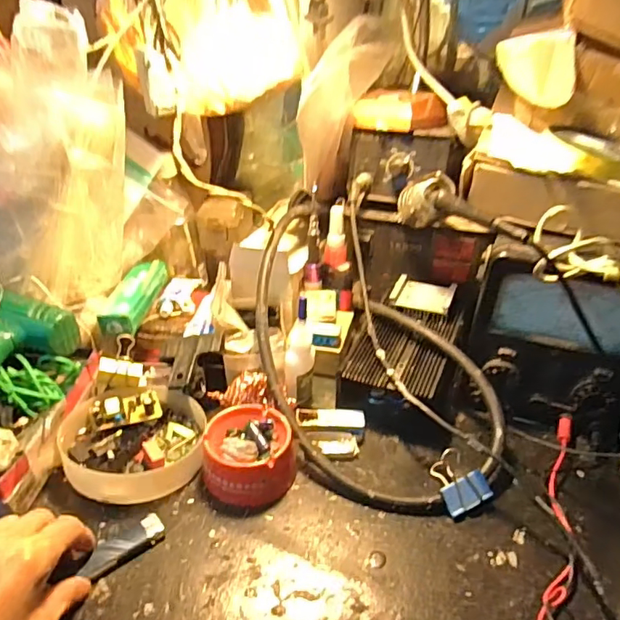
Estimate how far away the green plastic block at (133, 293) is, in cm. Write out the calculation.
Edges: (158, 258), (105, 336)
Actual size ~ 10.8 cm
Size in the image = sqrt((158 - 105)**2 + (336 - 258)**2) = 94 px
Focal length ~ 520 px
Distance from the camera = focal length * actual size / size in the image = 520 * 10.8 / 94 = 59.7 cm
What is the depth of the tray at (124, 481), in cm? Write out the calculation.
Edges: (56, 446), (202, 446)
Actual size ~ 13.9 cm
Size in the image = 202 - 56 = 146 px
Distance from the camera = focal length * actual size / size in the image = 520 * 13.9 / 146 = 49.5 cm
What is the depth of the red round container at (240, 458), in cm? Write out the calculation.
Edges: (248, 404), (248, 513)
Actual size ~ 10.0 cm
Size in the image = 513 - 404 = 109 px
Distance from the camera = focal length * actual size / size in the image = 520 * 10.0 / 109 = 47.7 cm
